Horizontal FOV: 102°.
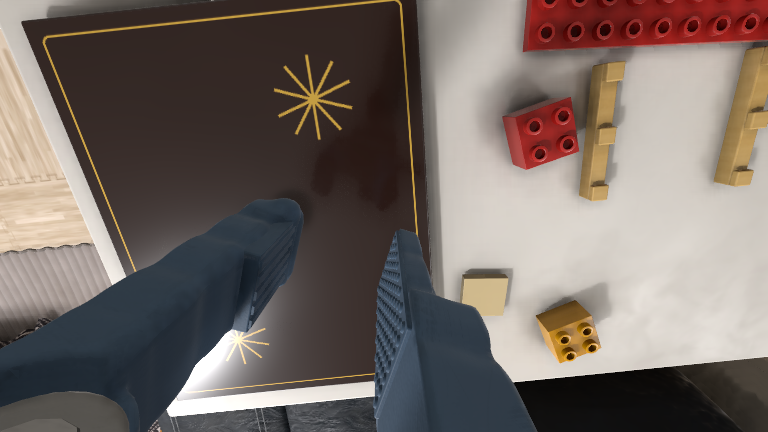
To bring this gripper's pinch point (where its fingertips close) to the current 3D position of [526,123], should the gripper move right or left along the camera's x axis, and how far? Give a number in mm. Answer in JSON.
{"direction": "right", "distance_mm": 78}

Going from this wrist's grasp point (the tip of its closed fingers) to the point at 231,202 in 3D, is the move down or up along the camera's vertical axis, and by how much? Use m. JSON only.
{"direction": "up", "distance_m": 0.028}

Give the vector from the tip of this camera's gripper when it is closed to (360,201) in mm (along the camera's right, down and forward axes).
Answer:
(-15, -29, 53)

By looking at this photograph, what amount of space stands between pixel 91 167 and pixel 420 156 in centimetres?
19.4

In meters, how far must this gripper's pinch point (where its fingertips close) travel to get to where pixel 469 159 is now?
0.097

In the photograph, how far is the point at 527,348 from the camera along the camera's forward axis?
251mm

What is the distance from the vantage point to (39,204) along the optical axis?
955 millimetres

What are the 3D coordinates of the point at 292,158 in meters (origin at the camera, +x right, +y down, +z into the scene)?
(-0.054, -0.034, 0.187)

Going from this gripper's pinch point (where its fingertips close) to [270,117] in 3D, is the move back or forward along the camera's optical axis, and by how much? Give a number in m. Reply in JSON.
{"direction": "forward", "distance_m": 0.036}

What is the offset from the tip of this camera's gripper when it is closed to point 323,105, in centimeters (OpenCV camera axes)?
(-3.5, -8.2, 3.4)

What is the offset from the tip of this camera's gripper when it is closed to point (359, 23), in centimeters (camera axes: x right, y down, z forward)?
(-1.3, -12.1, 2.2)

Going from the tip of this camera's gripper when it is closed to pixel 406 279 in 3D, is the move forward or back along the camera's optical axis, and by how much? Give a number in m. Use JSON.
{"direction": "back", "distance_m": 0.047}

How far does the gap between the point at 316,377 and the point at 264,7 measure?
244mm

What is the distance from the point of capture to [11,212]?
96.1cm

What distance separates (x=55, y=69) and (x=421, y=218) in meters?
0.218

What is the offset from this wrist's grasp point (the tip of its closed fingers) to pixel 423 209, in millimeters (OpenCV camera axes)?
(25, -24, 56)

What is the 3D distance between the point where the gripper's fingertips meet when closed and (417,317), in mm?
68

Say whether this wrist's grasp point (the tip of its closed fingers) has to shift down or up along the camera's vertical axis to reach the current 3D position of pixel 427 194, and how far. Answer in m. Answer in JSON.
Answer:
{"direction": "up", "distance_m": 0.033}

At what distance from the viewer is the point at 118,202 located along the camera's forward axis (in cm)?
19.2

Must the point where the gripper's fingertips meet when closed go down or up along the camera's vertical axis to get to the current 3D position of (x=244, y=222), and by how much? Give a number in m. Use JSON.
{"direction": "up", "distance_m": 0.018}
